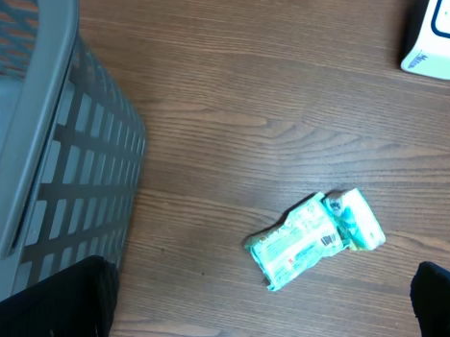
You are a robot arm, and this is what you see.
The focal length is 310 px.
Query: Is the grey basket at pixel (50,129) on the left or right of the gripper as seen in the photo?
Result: Looks like left.
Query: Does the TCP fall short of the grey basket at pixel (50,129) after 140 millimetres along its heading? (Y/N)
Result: N
